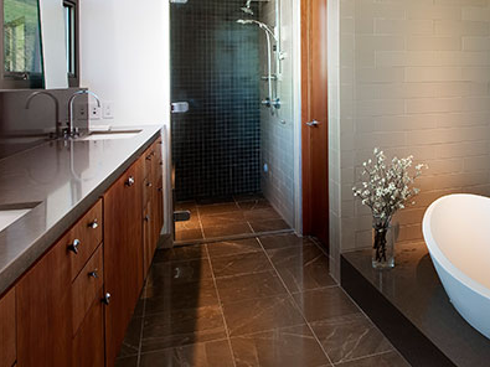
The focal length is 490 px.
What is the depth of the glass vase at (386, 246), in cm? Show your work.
Edges: (390, 223), (389, 268)
Physical span ≈ 26.0 cm
Span in pixels = √((390 - 389)² + (268 - 223)²) = 45 px
Depth = focal length · physical span / span in pixels = 490 · 26.0 / 45 = 283.1 cm
